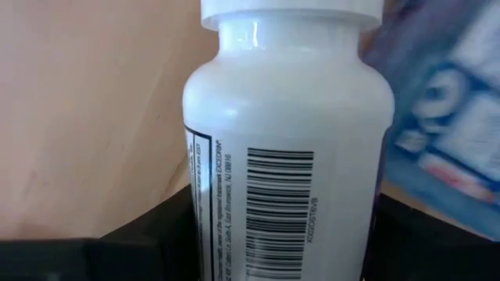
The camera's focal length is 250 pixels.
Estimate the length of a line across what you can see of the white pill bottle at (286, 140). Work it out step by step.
Physical span: about 5.0 cm
Edge pixels: (187, 140), (382, 140)
Span in the image = 382 - 187 = 195 px
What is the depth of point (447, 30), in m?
0.094
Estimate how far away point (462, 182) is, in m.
0.109
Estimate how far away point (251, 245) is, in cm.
6.5
